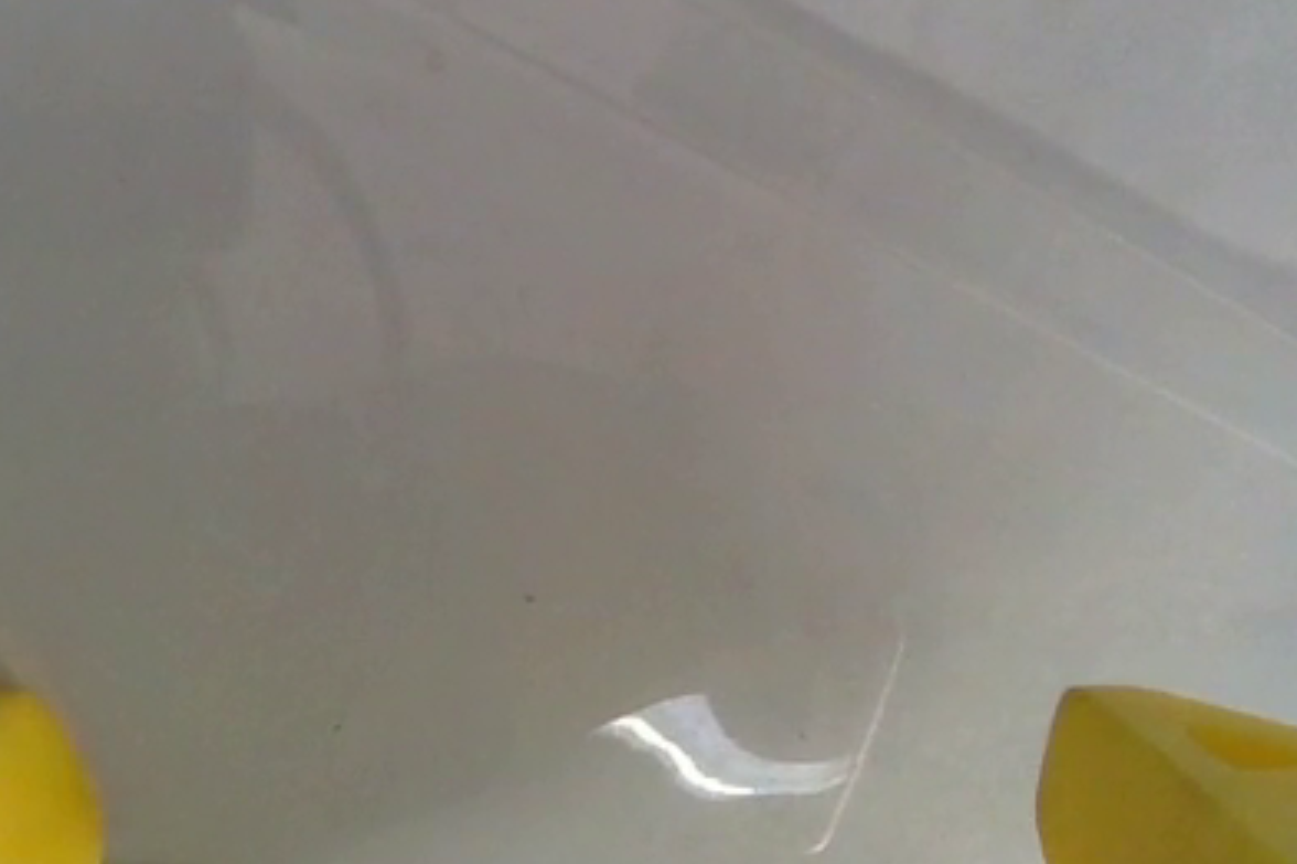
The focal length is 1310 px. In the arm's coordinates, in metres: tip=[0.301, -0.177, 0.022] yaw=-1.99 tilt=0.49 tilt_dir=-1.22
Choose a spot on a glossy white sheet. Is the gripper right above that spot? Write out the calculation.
Glossy white sheet: pixel (547, 342)
Spot straight below the gripper: (507, 722)
Gap right in the image ≈ 0.004 m
Gap up in the image ≈ 0.029 m
Image right, in the arm's axes = (cos(yaw), sin(yaw)) = (cos(-1.99), sin(-1.99)) = (-0.407, -0.913)
Image up, in the arm's axes = (-sin(yaw), cos(yaw)) = (0.913, -0.407)
Move = gap right × image right + gap up × image up = 0.004 × (-0.407, -0.913) + 0.029 × (0.913, -0.407) = (0.025, -0.015) m
Target = tip + move = (0.301, -0.177) + (0.025, -0.015) = (0.326, -0.192) m
Length of the move = √(0.025² + (-0.015)²) = 0.029 m
Lined up (within 0.02 m)? 0.029 ≥ 0.02, so no
